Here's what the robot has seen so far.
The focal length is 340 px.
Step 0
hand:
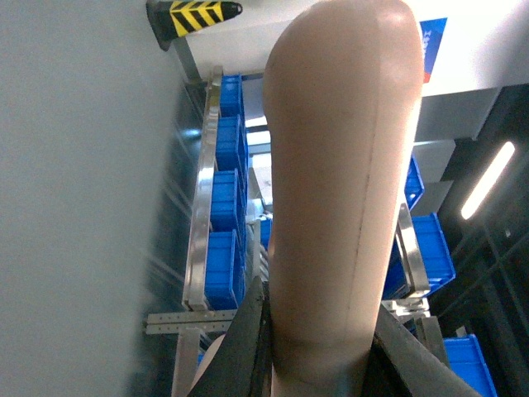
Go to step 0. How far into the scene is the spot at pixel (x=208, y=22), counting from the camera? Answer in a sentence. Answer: From the lens, the spot at pixel (x=208, y=22) is about 220.4 cm away.
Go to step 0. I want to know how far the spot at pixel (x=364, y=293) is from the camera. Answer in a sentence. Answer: From where the picture was taken, the spot at pixel (x=364, y=293) is about 6.9 cm away.
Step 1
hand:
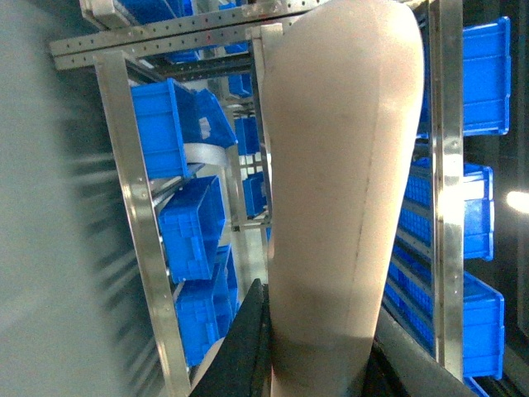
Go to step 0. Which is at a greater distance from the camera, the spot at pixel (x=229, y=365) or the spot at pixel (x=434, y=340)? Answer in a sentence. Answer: Measured from the camera, the farther of the spot at pixel (x=229, y=365) and the spot at pixel (x=434, y=340) is the spot at pixel (x=434, y=340).
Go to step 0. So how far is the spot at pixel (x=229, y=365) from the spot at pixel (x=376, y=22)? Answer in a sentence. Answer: The distance from the spot at pixel (x=229, y=365) to the spot at pixel (x=376, y=22) is 6.8 cm.
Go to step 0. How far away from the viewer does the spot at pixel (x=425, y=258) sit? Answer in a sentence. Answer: The spot at pixel (x=425, y=258) has a depth from the camera of 160.8 cm.
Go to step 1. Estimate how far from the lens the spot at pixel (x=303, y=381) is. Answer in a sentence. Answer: Relative to the camera, the spot at pixel (x=303, y=381) sits at a depth of 7.4 cm.
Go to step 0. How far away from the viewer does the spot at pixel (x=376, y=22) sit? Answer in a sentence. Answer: The distance from the camera to the spot at pixel (x=376, y=22) is 5.8 cm.
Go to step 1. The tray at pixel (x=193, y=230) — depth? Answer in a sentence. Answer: The range from the camera to the tray at pixel (x=193, y=230) is 133.6 cm.
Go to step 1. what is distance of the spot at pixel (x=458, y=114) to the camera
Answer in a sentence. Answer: Measured from the camera, the spot at pixel (x=458, y=114) is 113.6 cm away.
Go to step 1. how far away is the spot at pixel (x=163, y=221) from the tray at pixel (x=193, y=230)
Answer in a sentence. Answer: The tray at pixel (x=193, y=230) and the spot at pixel (x=163, y=221) are 12.5 cm apart.
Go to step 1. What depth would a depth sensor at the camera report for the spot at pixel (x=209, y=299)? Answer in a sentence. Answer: By my estimate, the spot at pixel (x=209, y=299) is 139.1 cm from the camera.
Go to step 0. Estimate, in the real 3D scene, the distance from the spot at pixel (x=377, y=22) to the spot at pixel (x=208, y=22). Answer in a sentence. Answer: From the spot at pixel (x=377, y=22) to the spot at pixel (x=208, y=22) it is 248.8 cm.
